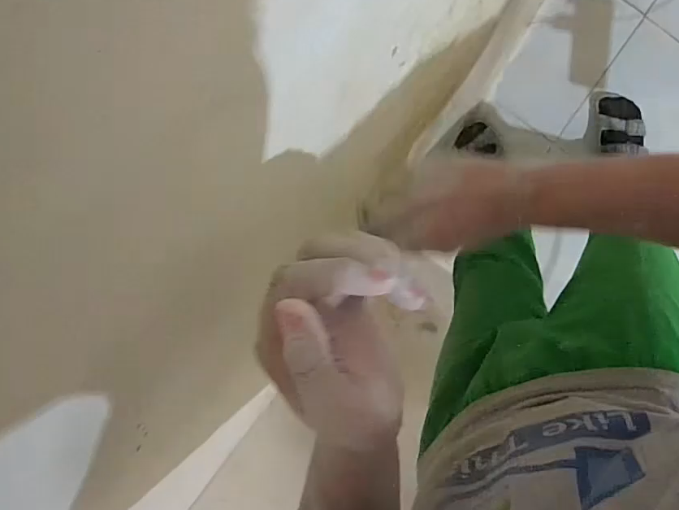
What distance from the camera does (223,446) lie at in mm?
874

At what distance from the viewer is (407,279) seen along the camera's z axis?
230 mm

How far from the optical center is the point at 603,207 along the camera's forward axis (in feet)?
1.085

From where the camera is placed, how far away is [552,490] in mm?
268

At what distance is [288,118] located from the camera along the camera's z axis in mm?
279

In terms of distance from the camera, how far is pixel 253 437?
35.45 inches

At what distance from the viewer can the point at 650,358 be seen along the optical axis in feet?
1.394
